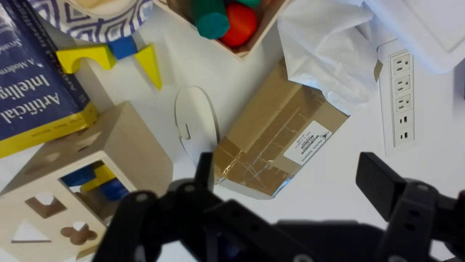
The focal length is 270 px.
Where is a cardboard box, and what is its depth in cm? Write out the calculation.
Position in the image: (286, 124)
Opposite edges: (228, 188), (314, 88)
Apparent span = √((314 - 228)² + (188 - 88)²) = 132 px
True span ≈ 21.6 cm
Distance = focal length × true span / apparent span = 270 × 21.6 / 132 = 44.2 cm
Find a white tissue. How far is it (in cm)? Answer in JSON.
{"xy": [330, 54], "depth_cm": 36.5}
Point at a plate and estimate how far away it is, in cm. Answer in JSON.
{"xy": [102, 24], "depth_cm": 34.1}
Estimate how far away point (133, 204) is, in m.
0.103
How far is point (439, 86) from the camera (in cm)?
48.5
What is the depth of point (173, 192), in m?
0.116
